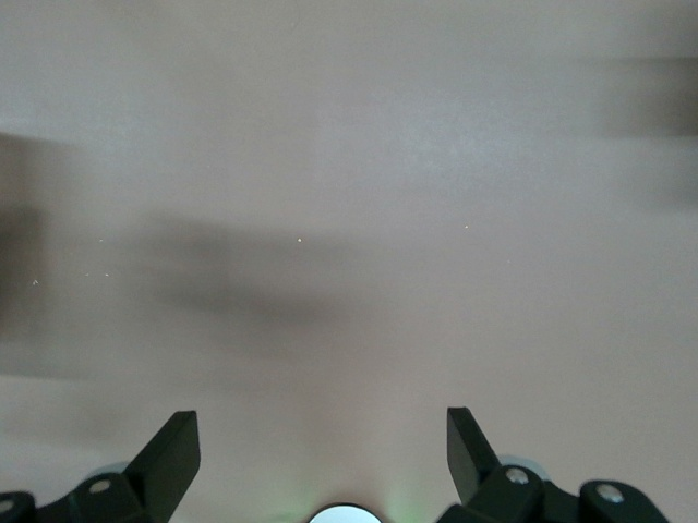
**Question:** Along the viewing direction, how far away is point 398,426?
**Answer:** Estimated at 26.9 inches.

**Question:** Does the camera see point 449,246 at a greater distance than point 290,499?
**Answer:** No

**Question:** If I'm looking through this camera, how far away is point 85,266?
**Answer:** It's roughly 26.2 inches from the lens.

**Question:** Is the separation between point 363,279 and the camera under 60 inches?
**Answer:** Yes

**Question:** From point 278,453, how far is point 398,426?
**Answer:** ~8.2 inches

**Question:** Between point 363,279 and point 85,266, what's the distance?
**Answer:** ~17.4 inches

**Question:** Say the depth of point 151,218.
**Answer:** Estimated at 25.3 inches.

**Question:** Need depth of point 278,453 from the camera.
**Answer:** The camera is 27.9 inches from point 278,453.

